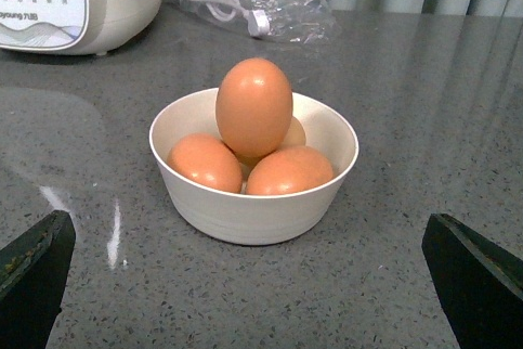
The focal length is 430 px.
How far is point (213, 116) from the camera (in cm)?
29.8
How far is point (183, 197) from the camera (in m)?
0.230
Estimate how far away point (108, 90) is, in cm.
40.4
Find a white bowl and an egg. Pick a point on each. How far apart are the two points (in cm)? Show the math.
White bowl: pixel (255, 214), depth ≈ 21.4 cm
Egg: pixel (255, 106), depth ≈ 22.9 cm
Difference across the image ≈ 5.4 cm
Depth difference = 22.9 − 21.4 = 1.5 cm
Total distance = √(difference across the image² + depth difference²) = √(5.4² + 1.5²) = 5.6 cm
